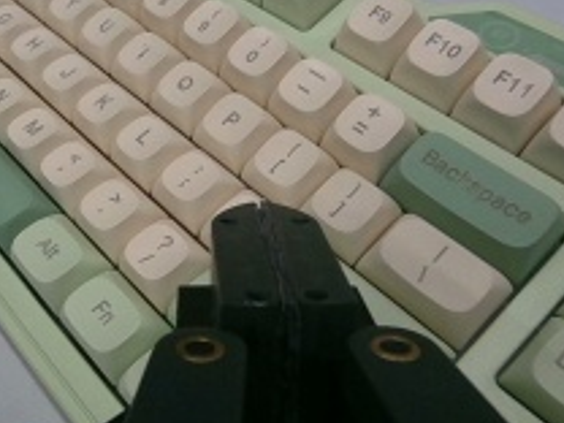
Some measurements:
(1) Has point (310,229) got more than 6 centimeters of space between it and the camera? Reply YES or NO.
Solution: YES.
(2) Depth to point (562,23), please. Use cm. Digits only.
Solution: 20.2
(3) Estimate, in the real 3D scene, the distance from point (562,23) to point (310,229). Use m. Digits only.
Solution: 0.148
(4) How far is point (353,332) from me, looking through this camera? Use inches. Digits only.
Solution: 3.0
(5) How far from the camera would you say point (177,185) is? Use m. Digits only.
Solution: 0.143
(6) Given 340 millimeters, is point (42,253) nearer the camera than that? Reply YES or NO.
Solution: YES.
